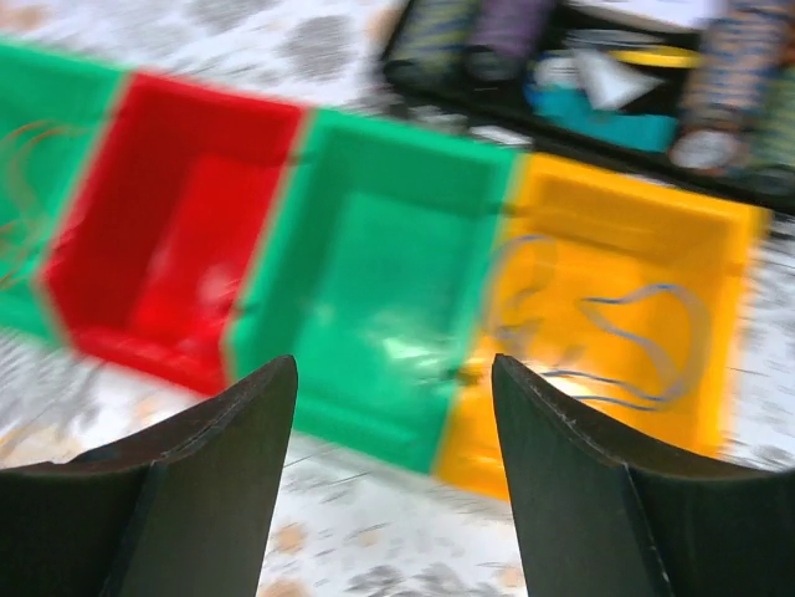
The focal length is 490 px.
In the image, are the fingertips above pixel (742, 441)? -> Yes
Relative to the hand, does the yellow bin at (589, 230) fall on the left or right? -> right
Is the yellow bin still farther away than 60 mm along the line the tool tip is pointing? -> Yes
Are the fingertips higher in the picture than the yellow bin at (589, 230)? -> No
